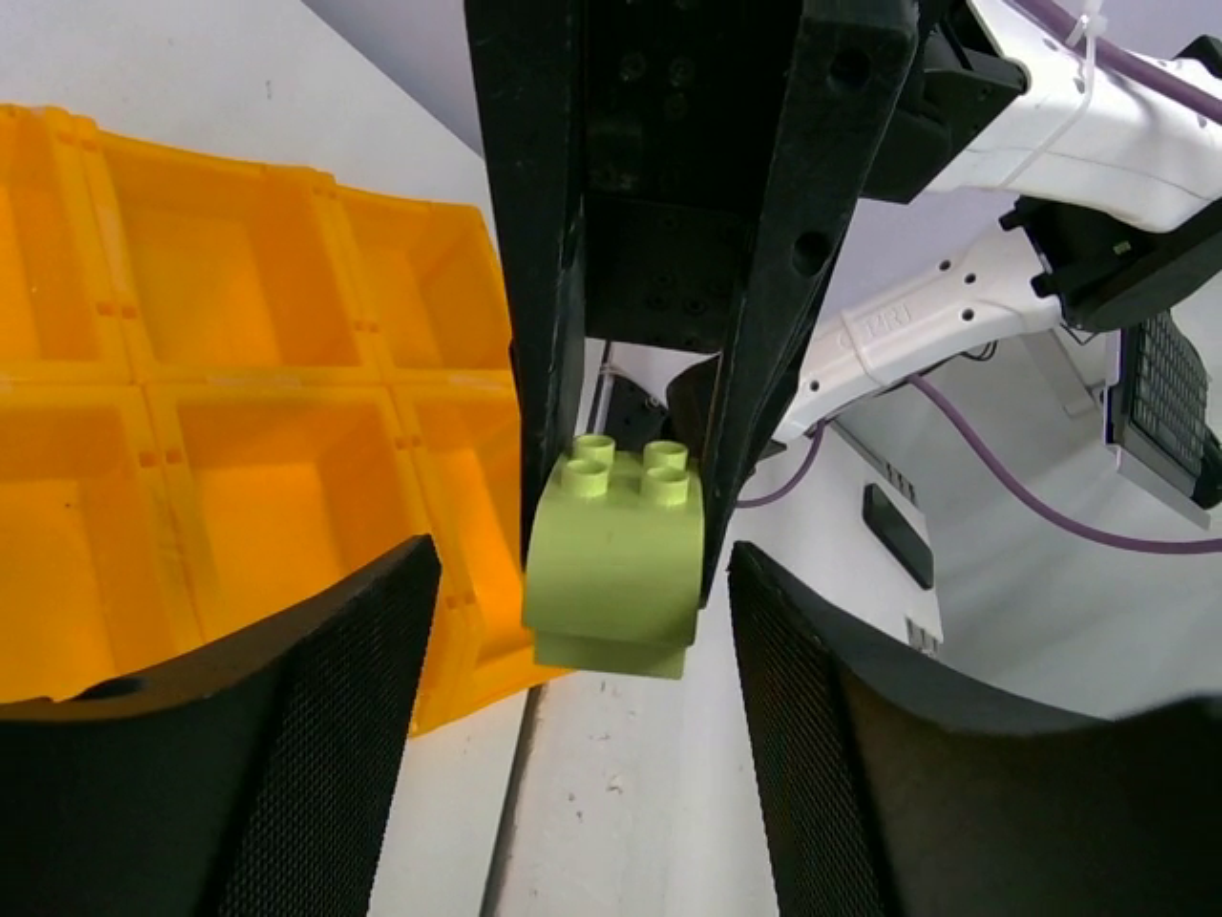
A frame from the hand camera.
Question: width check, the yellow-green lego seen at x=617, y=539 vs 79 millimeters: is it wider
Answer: Nope

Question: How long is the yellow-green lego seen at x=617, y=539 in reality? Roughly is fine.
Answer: 47 millimeters

